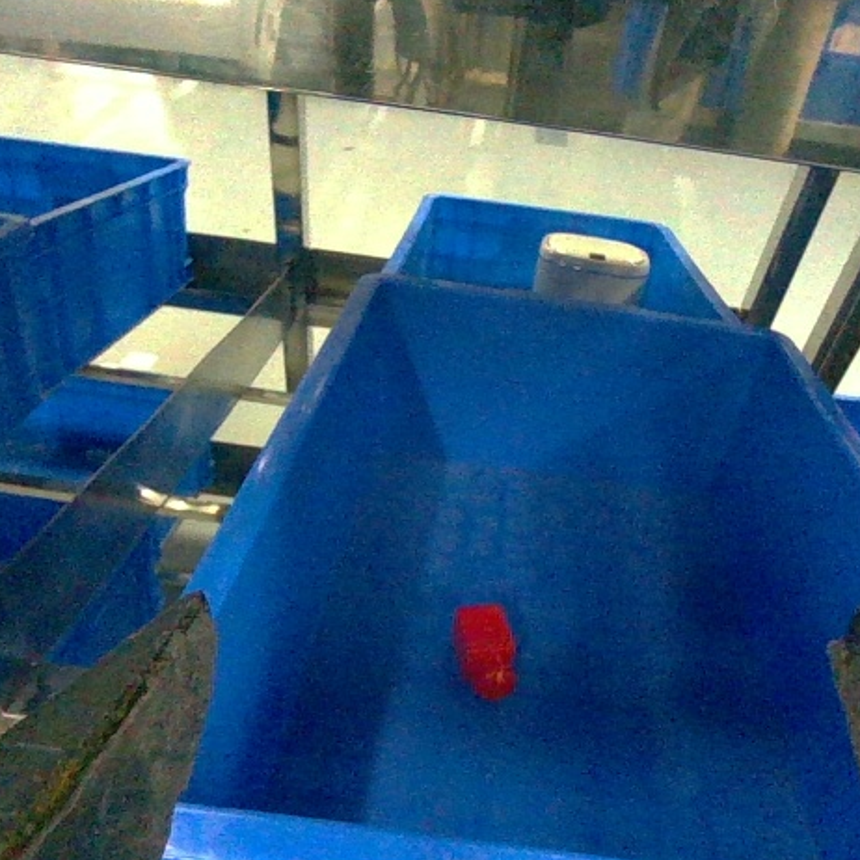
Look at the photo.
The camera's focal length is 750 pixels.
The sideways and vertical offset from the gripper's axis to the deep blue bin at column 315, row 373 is 4.2 inches to the left and 4.8 inches down.
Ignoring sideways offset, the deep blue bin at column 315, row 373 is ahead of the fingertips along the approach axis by 13.9 inches.
